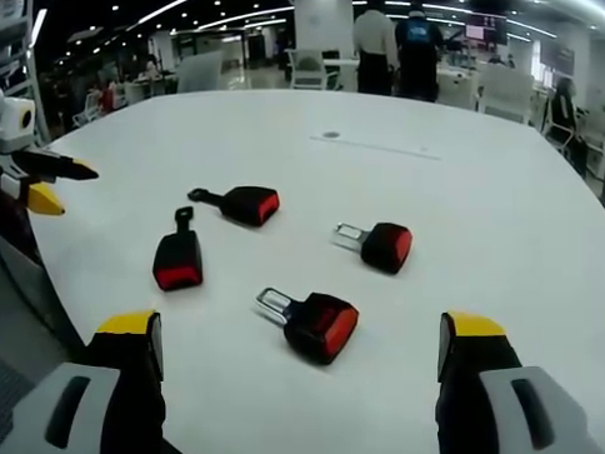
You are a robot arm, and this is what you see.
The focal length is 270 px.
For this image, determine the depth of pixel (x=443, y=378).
3.1 inches
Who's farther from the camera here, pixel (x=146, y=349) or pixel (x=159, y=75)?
pixel (x=159, y=75)
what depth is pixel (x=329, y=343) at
7.4 inches
